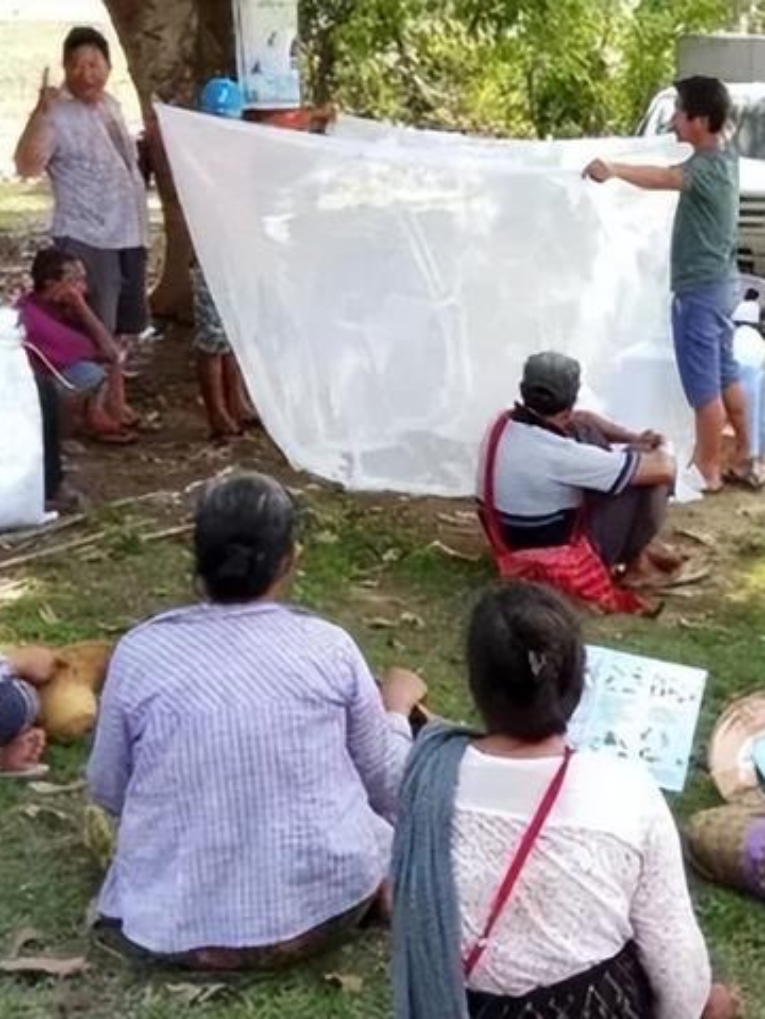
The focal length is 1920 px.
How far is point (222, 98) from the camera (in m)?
7.816
